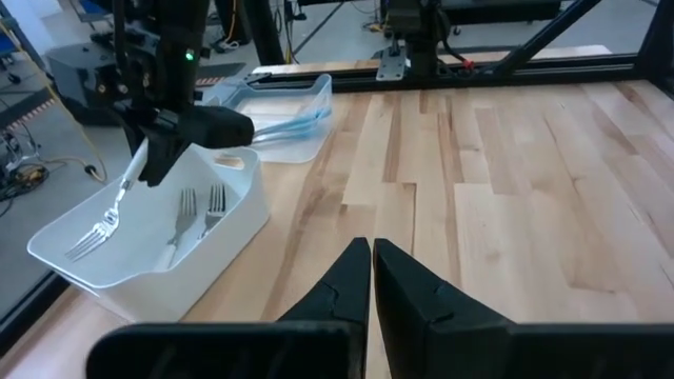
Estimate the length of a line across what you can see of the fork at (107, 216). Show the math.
Physical size ≈ 12.5 cm
Opposite edges: (78, 259), (147, 160)
Size in the image = sqrt((147 - 78)^2 + (259 - 160)^2) = 121 px
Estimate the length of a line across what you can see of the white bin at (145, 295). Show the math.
Physical size ≈ 17.9 cm
Opposite edges: (86, 289), (260, 175)
Size in the image = sqrt((260 - 86)^2 + (289 - 175)^2) = 208 px
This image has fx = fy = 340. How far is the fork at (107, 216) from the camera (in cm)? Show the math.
Distance from the camera = focal length * physical size / size in the image = 340 * 12.5 / 121 = 35.1 cm
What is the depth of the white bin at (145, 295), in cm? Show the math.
Distance from the camera = focal length * physical size / size in the image = 340 * 17.9 / 208 = 29.3 cm
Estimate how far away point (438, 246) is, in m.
0.340
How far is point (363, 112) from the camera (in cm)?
58.6
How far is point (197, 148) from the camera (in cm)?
41.7
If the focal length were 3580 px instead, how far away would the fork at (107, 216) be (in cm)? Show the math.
Distance from the camera = focal length * physical size / size in the image = 3580 * 12.5 / 121 = 369.8 cm
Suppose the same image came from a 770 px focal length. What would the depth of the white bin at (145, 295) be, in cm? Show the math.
Distance from the camera = focal length * physical size / size in the image = 770 * 17.9 / 208 = 66.3 cm
